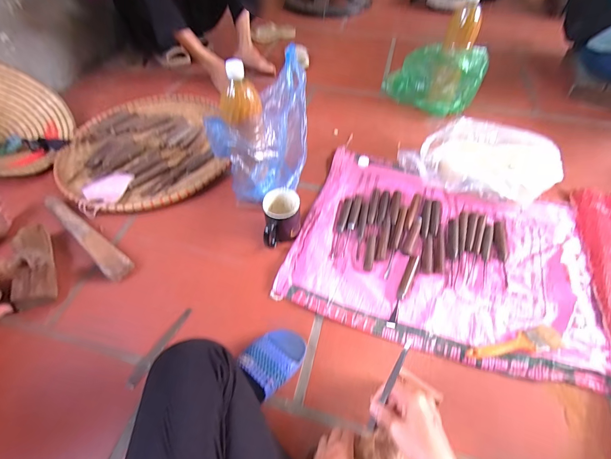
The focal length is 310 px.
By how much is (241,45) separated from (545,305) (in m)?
1.272

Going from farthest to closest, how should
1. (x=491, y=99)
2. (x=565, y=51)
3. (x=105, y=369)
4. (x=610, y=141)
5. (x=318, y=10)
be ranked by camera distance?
(x=318, y=10)
(x=565, y=51)
(x=491, y=99)
(x=610, y=141)
(x=105, y=369)

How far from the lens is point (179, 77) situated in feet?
4.442

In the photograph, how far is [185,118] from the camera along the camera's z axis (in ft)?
3.381

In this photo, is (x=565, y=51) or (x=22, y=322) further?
(x=565, y=51)

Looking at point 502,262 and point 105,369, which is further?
point 502,262

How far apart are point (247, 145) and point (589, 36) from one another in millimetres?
1188

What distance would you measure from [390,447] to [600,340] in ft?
1.507

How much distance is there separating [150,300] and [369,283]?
0.459 metres

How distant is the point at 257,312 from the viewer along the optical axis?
2.071 feet

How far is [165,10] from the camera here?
1006 mm

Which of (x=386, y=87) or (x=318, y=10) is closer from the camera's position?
(x=386, y=87)

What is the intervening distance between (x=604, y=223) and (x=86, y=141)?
142.0 centimetres

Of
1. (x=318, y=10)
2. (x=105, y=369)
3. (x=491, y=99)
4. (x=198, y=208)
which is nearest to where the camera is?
(x=105, y=369)

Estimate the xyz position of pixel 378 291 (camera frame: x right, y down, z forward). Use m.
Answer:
(0.151, 0.129, 0.648)

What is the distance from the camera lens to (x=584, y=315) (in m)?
0.600

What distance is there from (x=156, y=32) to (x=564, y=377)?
4.447 feet

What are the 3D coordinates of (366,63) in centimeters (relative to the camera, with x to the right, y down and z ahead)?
(24.3, -65.8, 124.7)

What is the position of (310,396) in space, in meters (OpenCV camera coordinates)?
(0.009, 0.286, 0.534)

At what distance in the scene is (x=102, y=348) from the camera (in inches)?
23.75

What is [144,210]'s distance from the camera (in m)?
0.769

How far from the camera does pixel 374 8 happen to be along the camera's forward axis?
1.638 meters

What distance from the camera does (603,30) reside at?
966 millimetres
